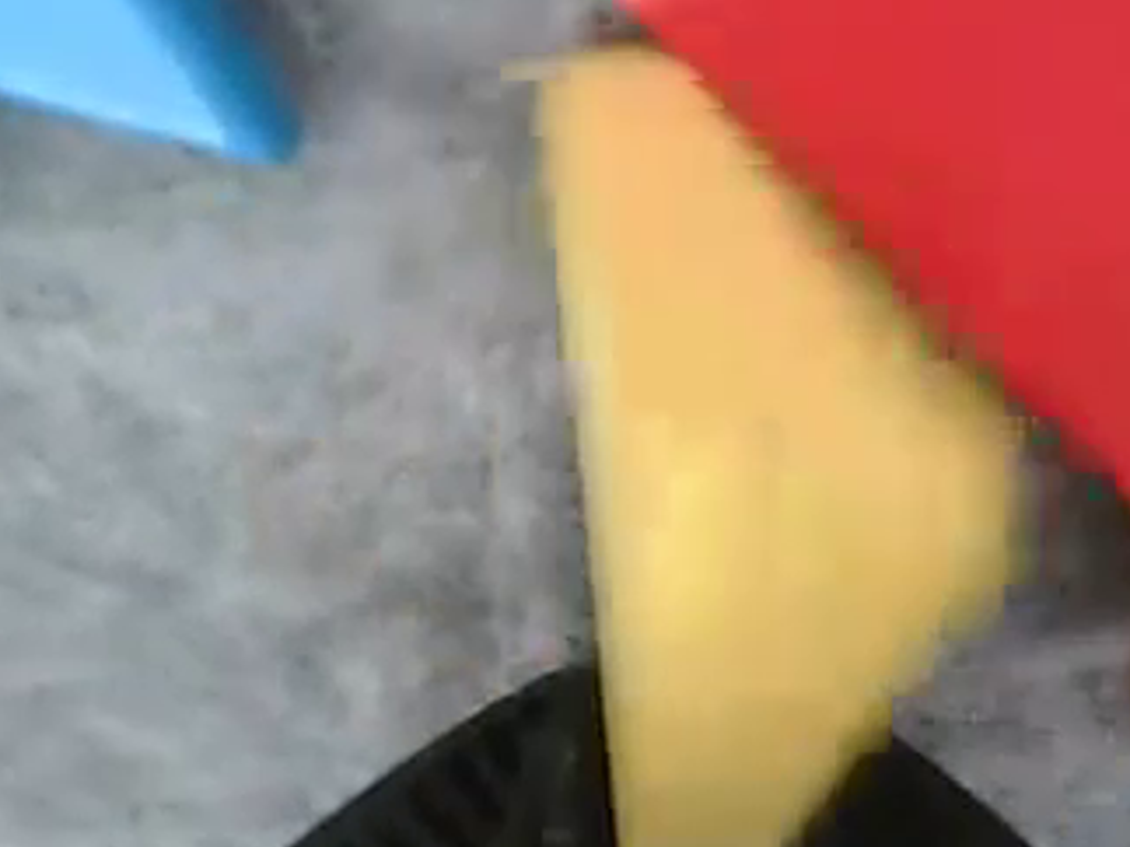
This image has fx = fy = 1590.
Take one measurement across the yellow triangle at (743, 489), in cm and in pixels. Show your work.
Real size ≈ 2.8 cm
Edges: (589, 505), (1017, 461)
Apparent size = √((1017 − 589)² + (505 − 461)²) = 430 px
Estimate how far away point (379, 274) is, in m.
0.108
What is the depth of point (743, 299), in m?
0.094
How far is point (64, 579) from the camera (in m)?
0.120
